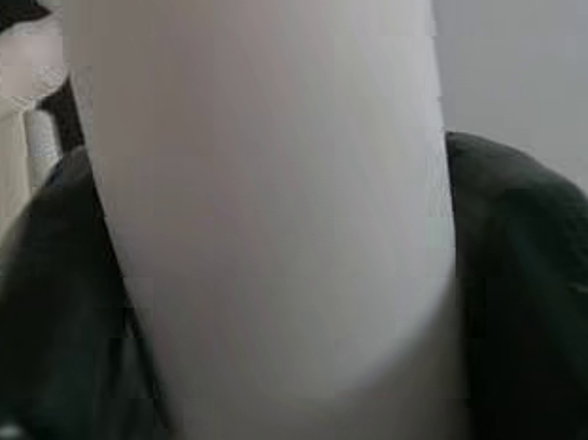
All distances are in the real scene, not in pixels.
The straight-line distance between point 392,363 and point 384,191 is 1.5 cm.
From the lens, point 415,397 is about 6.9 cm away.
Point 392,363 appears at a camera distance of 6.7 cm.
The scene depth at point 384,191 is 6.3 cm.
Seen from the camera, point 477,172 lies at a depth of 7.2 cm.
